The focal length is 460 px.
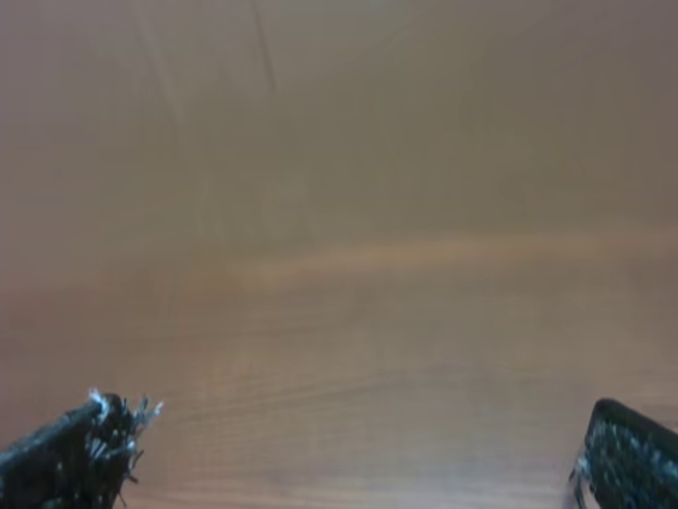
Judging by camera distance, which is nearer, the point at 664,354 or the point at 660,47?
the point at 664,354

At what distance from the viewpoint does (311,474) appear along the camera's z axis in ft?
1.44

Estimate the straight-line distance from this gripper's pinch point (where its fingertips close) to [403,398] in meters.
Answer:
0.41

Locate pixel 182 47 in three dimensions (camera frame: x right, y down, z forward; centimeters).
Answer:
(-19.1, -25.5, 57.2)

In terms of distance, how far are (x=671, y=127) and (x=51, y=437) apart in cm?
70.4

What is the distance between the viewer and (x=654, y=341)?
47.0cm

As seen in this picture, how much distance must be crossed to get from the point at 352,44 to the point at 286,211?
261 mm

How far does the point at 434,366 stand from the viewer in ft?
1.66

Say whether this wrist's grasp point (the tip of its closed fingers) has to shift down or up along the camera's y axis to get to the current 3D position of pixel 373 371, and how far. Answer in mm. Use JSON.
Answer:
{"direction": "down", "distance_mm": 97}

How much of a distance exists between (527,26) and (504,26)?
0.03 metres

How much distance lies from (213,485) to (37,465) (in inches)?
17.07

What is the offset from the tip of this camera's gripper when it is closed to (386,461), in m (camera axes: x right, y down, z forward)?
(0.040, 0.162, 0.339)

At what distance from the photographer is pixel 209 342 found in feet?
1.98

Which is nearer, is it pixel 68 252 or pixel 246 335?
pixel 246 335

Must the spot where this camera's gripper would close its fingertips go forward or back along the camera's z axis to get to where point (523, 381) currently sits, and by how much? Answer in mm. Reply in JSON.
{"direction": "forward", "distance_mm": 373}

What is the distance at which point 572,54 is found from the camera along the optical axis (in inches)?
20.58

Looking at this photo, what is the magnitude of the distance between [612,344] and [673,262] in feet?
0.55

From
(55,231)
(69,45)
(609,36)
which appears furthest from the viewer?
(55,231)

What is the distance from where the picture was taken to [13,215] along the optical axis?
2.502 feet

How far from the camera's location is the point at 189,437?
0.50 meters

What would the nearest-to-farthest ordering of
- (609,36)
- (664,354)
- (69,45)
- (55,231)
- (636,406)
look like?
(636,406), (664,354), (609,36), (69,45), (55,231)

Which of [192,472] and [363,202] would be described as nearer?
[192,472]

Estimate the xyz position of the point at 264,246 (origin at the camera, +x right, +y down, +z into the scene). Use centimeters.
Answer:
(-11.8, -1.3, 74.7)

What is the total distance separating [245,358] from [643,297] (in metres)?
0.48

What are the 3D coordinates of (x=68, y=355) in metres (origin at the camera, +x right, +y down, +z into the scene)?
(-0.365, 0.137, 0.639)

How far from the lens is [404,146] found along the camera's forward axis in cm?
61.7

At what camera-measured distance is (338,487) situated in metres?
0.42
